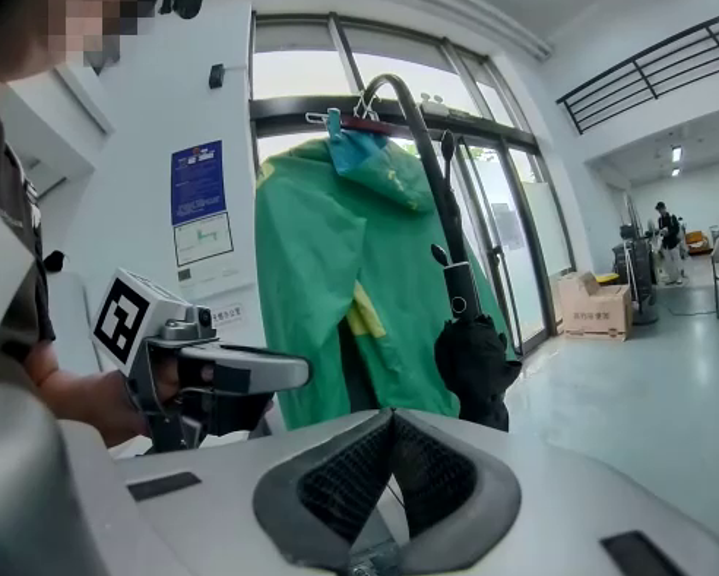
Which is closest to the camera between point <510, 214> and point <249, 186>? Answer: Point <249, 186>.
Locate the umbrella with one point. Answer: <472, 358>
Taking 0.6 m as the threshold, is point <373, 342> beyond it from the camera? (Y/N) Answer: N.
